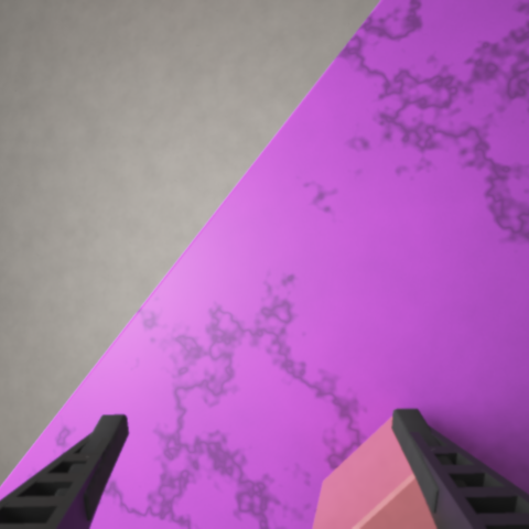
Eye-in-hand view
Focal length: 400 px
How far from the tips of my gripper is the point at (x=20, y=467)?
187 mm

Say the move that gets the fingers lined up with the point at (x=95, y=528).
left 90 mm; down 113 mm

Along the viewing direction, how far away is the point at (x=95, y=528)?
222 mm

